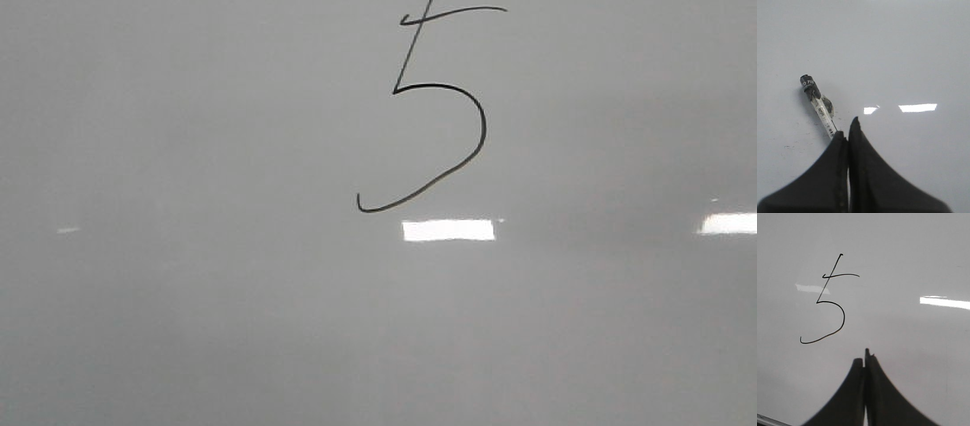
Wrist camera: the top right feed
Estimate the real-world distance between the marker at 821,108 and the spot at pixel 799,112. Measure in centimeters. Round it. 5 cm
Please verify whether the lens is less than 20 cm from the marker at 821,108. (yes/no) no
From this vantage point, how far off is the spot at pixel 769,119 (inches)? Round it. 13 in
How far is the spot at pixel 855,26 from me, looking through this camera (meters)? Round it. 0.37 m
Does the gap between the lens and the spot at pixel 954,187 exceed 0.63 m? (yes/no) no
